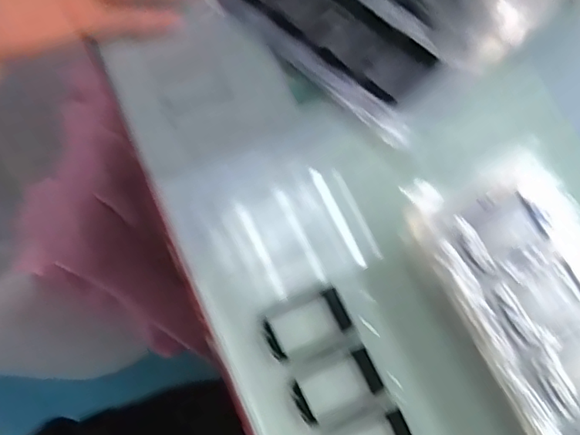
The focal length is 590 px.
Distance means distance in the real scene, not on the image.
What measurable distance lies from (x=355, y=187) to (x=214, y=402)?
0.909ft

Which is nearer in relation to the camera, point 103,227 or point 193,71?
point 193,71

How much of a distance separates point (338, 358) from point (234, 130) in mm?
167

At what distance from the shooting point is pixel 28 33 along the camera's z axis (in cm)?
41.5

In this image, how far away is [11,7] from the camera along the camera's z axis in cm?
40.6

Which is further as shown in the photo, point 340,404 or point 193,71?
point 193,71

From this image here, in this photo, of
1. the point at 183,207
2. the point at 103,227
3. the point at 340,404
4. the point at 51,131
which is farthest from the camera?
the point at 103,227

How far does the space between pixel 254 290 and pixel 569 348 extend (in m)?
0.185

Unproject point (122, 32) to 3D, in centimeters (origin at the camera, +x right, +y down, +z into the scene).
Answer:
(-10.8, -12.0, 43.1)

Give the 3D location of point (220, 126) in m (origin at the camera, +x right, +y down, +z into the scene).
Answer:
(-0.043, -0.058, 0.411)

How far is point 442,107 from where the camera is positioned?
403mm

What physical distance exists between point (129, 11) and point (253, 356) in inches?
9.68

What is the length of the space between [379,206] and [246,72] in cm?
12.7

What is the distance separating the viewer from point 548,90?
0.533 meters

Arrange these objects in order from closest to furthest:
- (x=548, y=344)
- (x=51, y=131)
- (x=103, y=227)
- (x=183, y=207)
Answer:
(x=548, y=344)
(x=183, y=207)
(x=51, y=131)
(x=103, y=227)

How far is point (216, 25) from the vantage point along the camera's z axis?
0.432 metres

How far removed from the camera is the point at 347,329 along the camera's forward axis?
1.152 feet

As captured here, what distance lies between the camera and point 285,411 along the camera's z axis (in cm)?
33.2

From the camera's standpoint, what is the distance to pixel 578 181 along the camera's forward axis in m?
0.555

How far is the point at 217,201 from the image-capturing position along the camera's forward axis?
39.3 centimetres

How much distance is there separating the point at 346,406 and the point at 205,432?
262 millimetres

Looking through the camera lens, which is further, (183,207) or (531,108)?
(531,108)

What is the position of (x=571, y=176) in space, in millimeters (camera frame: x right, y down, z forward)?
(277, -41, 555)
